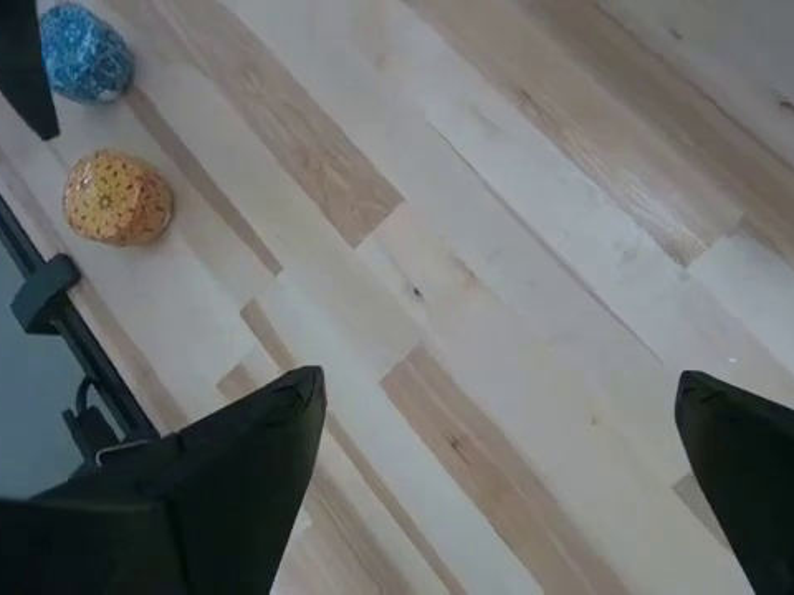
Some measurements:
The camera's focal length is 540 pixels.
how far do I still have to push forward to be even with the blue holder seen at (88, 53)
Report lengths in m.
approximately 0.31 metres
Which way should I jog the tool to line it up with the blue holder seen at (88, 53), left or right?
left
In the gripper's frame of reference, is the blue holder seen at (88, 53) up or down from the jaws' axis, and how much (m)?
up by 0.09 metres
